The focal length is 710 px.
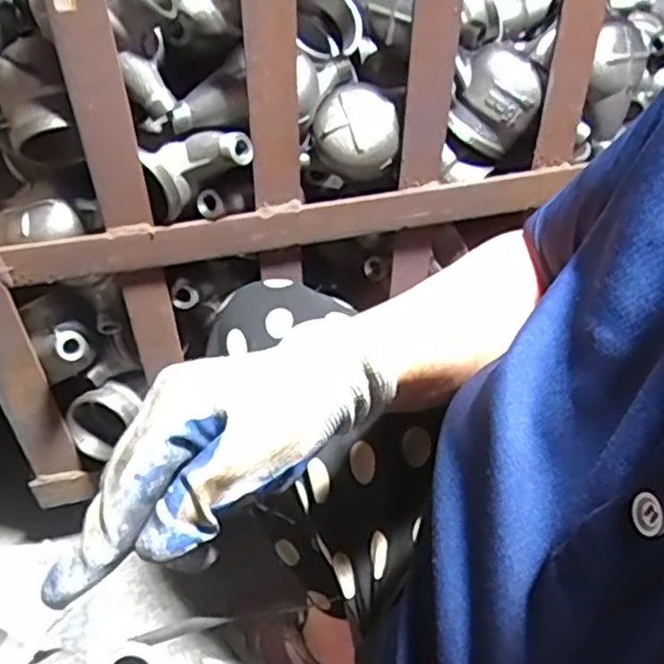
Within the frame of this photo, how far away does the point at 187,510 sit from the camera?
0.29 meters

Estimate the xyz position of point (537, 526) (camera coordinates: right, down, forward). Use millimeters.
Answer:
(70, 67, 243)

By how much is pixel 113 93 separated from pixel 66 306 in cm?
24.3

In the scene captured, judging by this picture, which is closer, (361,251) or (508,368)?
(508,368)

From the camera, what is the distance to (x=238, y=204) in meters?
0.63

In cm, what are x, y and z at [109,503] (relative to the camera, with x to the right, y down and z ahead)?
(-8.8, 6.8, 28.1)

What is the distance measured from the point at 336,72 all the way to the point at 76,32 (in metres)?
0.22

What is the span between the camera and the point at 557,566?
21.6 centimetres

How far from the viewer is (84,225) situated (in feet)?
2.03

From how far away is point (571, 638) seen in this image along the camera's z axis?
0.20m

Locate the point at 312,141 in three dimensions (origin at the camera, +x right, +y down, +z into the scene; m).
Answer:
(-0.017, -0.171, 0.638)

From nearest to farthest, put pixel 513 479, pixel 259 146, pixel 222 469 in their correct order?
pixel 513 479 → pixel 222 469 → pixel 259 146

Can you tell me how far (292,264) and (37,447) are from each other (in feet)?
1.14

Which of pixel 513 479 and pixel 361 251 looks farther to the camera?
pixel 361 251

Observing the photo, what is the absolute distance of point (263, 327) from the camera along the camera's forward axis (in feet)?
1.89

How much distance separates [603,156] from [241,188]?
347 millimetres

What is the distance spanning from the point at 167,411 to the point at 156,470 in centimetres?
2.5

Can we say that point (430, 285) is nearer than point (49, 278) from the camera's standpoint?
Yes

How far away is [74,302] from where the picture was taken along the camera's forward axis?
702 mm

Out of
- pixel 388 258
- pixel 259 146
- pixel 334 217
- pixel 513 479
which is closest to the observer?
pixel 513 479

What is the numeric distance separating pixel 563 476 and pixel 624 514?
0.170 feet

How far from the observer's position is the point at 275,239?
64.9 cm

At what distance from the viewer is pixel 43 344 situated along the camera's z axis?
68.6cm
